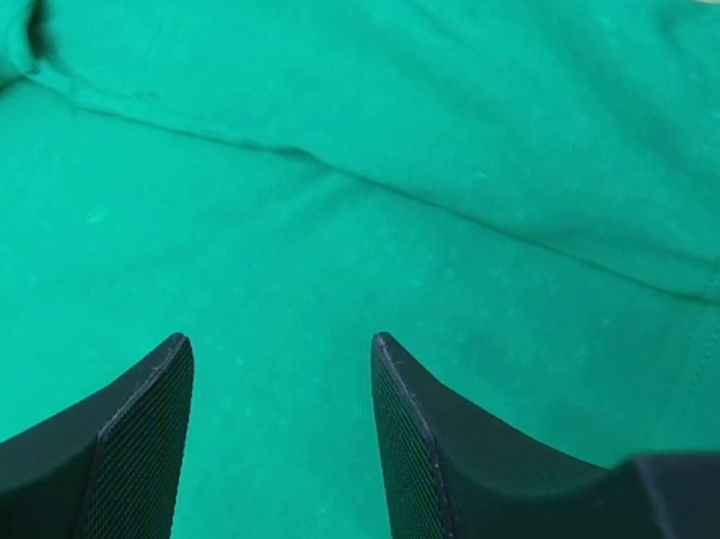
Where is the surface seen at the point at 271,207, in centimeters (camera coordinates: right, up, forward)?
(-4.0, 2.8, 28.6)

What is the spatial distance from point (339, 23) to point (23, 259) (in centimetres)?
24.7

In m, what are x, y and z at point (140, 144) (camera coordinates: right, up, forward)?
(-0.118, 0.067, 0.335)

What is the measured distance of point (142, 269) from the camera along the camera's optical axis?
1.066ft

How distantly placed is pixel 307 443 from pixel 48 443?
0.629 feet

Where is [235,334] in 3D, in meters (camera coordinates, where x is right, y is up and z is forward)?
(-0.057, -0.030, 0.290)

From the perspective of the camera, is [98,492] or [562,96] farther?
[562,96]

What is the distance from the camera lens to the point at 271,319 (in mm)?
281

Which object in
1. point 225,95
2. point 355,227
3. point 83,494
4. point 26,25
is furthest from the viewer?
point 26,25

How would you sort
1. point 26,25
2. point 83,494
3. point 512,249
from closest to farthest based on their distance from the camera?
1. point 83,494
2. point 512,249
3. point 26,25

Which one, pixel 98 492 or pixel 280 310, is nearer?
pixel 98 492

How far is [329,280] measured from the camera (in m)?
0.268

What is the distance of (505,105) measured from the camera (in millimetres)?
226

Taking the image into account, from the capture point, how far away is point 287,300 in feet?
0.911

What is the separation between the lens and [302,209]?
27.8 cm

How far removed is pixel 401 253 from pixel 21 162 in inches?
10.80

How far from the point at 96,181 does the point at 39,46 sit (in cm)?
10.8

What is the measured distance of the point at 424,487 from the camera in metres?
0.087

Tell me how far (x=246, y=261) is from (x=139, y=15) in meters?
0.160

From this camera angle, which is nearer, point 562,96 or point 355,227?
point 562,96

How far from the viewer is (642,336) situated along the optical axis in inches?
8.28

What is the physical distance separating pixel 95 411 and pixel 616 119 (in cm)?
17.5

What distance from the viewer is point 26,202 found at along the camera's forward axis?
1.252ft
